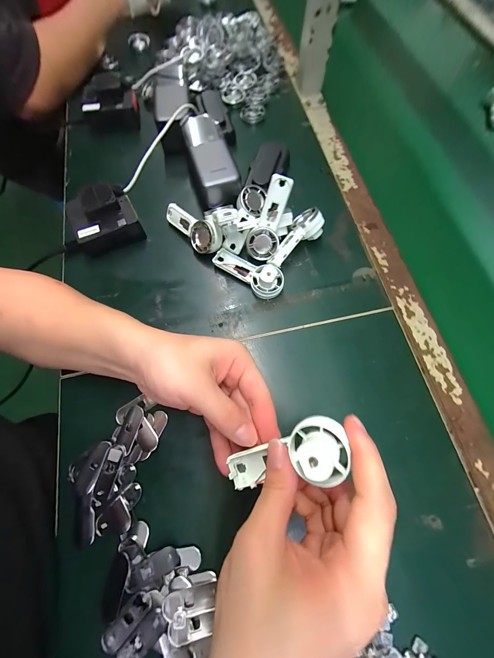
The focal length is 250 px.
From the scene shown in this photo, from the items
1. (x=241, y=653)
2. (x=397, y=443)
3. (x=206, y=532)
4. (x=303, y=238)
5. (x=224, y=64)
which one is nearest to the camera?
(x=241, y=653)

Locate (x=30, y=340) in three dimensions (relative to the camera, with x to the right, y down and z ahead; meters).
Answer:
(-0.206, 0.011, 0.241)

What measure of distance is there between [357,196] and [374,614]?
1.406 feet

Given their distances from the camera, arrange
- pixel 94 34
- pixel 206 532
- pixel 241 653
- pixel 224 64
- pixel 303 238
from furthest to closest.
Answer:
1. pixel 94 34
2. pixel 224 64
3. pixel 303 238
4. pixel 206 532
5. pixel 241 653

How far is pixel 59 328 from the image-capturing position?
23.2cm

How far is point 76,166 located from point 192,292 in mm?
354

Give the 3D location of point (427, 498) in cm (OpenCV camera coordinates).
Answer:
(17.6, 16.5, 24.6)

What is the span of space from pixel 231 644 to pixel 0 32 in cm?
69.7

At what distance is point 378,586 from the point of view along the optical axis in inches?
4.56

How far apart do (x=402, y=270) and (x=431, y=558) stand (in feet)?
0.992

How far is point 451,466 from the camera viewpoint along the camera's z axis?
254 millimetres

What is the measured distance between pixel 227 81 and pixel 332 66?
18.5 cm

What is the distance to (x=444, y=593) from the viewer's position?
0.221m

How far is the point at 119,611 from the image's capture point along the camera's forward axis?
0.218 m

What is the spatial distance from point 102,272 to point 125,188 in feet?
0.380

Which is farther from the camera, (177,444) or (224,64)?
(224,64)

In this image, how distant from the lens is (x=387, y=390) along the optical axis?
11.16 inches

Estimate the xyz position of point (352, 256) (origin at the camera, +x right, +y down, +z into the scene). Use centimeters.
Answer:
(14.1, -9.7, 34.0)

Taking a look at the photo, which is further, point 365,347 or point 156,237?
point 156,237

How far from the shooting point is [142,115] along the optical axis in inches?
16.19

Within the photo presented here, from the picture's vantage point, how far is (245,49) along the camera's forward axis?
0.468 meters

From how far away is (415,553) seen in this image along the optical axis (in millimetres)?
232

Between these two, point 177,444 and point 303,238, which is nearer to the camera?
point 177,444
